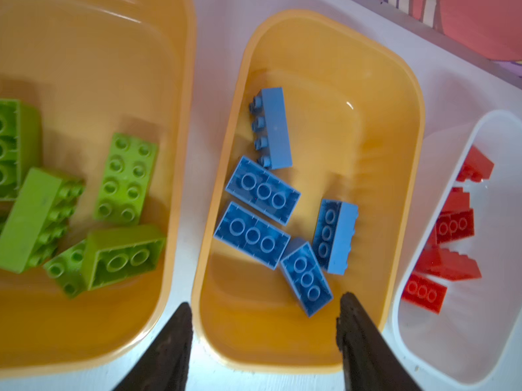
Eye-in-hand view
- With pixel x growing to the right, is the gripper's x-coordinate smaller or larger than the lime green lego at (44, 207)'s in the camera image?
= larger
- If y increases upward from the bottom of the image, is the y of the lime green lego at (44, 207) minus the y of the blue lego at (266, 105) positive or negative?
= negative
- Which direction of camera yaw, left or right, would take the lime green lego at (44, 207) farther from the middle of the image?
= right
